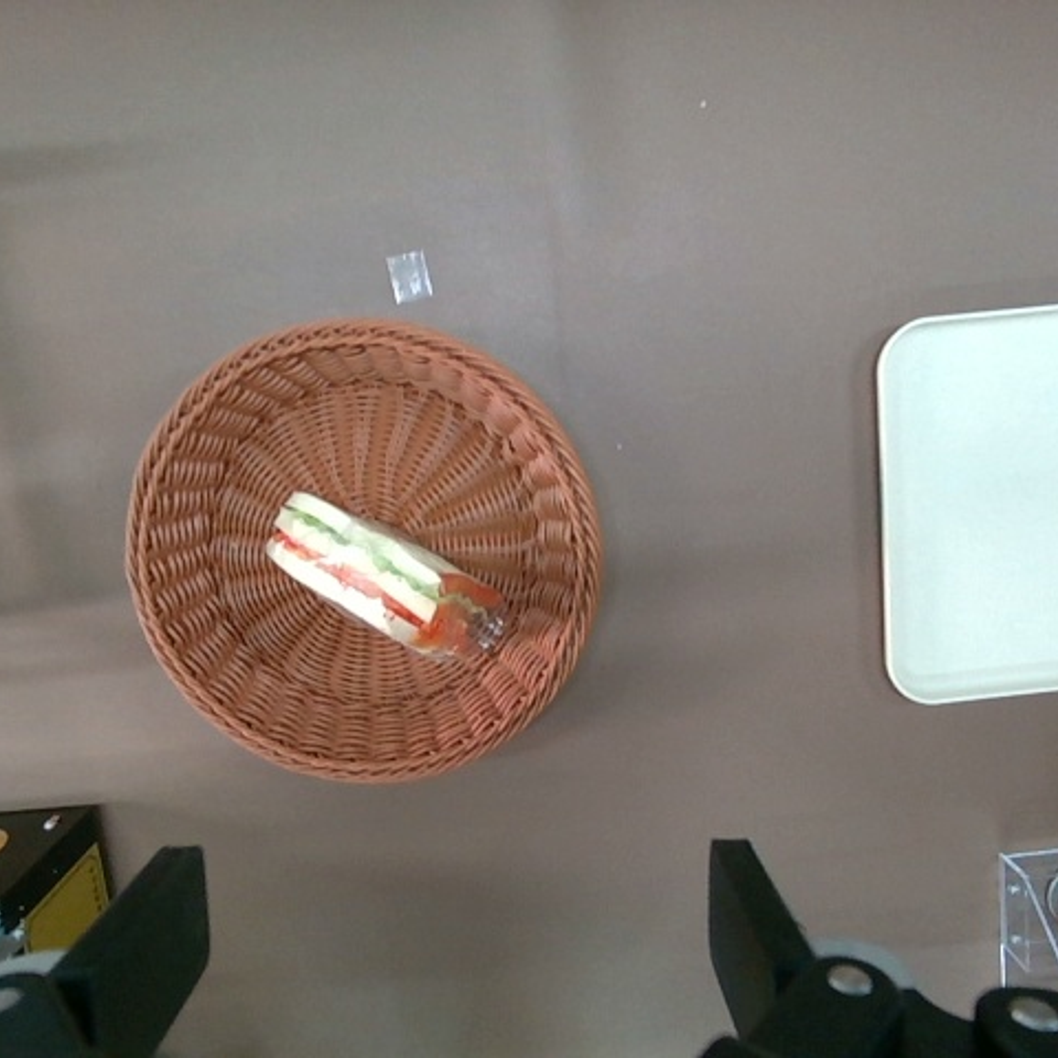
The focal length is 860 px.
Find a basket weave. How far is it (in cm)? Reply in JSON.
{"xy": [380, 417], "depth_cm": 55.8}
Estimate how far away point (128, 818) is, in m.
0.620
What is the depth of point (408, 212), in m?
0.551
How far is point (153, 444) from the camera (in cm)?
52.0
